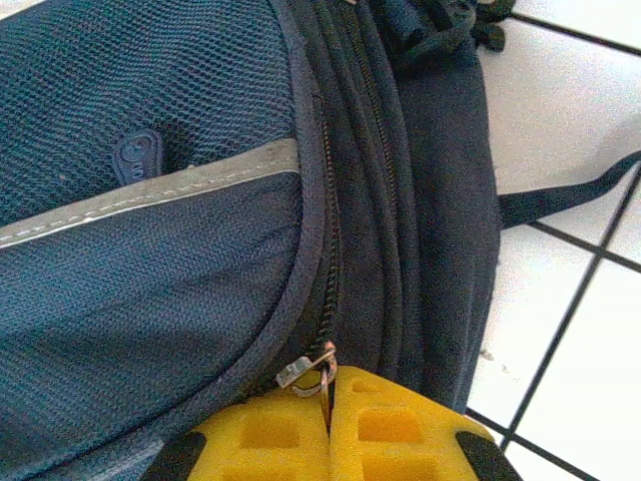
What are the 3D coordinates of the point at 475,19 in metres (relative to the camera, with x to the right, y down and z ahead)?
(0.079, -0.115, 0.201)

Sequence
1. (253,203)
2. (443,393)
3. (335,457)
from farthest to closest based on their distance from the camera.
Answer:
(443,393) > (253,203) > (335,457)

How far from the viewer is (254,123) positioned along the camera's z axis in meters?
0.08

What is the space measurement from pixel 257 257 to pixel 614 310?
0.629 feet

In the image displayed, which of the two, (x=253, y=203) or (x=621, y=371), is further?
(x=621, y=371)

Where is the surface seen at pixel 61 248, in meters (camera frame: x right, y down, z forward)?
(-0.050, 0.001, 0.076)

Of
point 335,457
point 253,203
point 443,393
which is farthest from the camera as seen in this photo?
point 443,393

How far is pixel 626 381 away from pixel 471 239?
100mm

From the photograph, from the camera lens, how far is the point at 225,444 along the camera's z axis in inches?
2.38

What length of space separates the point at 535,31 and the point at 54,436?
25.9 centimetres

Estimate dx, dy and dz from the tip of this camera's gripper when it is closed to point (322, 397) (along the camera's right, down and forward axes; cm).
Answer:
(-0.2, -0.6, -1.8)

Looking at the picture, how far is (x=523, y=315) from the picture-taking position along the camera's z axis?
0.20 meters

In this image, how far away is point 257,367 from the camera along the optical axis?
71 mm

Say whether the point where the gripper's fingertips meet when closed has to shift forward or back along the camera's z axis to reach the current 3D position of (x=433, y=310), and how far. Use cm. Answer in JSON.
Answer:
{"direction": "forward", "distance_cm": 8.2}

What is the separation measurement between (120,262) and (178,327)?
0.056ft

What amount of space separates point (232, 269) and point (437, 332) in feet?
0.40

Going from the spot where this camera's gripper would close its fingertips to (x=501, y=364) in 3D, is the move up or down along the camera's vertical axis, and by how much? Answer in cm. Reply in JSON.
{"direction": "down", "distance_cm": 2.5}

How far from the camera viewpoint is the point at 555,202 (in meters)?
0.20

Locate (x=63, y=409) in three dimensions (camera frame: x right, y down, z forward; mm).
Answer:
(-44, 28, 67)

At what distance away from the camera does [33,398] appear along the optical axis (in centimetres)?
6.8

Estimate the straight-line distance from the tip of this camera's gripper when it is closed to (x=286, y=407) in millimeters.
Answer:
23

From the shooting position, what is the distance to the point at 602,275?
0.19 metres

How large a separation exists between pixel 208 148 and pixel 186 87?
1.6 centimetres

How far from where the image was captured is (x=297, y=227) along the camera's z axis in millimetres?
79

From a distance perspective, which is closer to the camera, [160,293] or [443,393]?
[160,293]

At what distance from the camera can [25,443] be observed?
0.07 meters

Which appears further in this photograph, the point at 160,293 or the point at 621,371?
the point at 621,371
